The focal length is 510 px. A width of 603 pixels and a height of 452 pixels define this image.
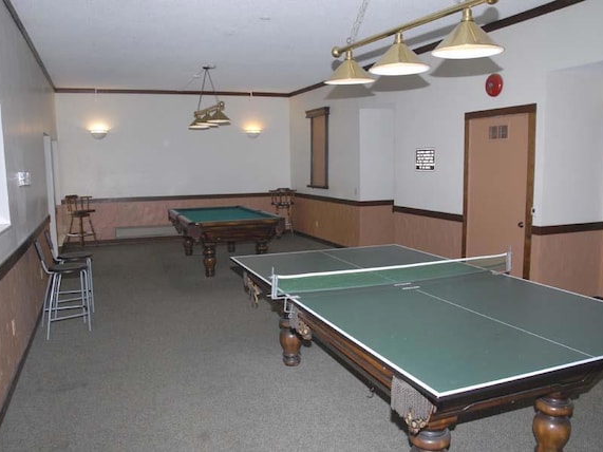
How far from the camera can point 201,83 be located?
30.9ft

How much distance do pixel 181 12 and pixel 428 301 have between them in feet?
11.7

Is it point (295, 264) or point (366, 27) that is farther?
point (366, 27)

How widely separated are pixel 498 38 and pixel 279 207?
6.40 m

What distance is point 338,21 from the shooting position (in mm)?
5191

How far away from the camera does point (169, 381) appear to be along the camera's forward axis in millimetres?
3743

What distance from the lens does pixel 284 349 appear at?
4018mm

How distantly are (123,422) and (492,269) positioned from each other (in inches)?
106

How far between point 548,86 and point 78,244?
8374 mm

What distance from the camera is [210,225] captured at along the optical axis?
6571 millimetres

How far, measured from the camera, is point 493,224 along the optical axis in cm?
572

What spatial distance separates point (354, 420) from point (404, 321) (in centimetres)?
99

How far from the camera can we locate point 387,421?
3142mm

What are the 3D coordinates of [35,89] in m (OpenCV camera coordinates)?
(-3.28, -1.69, 6.27)

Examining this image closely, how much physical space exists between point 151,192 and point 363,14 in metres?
6.57

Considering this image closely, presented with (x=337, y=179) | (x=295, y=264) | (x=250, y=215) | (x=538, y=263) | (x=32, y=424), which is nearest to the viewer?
(x=32, y=424)

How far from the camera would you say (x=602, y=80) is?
5075mm

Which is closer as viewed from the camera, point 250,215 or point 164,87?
point 250,215

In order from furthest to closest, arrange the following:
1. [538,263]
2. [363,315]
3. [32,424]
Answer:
[538,263]
[32,424]
[363,315]

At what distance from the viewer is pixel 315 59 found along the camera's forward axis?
7.19m

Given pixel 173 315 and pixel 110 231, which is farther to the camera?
pixel 110 231

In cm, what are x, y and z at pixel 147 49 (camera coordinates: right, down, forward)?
(-192, -220, 635)

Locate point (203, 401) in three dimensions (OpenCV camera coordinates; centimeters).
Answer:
(-66, 118, 342)
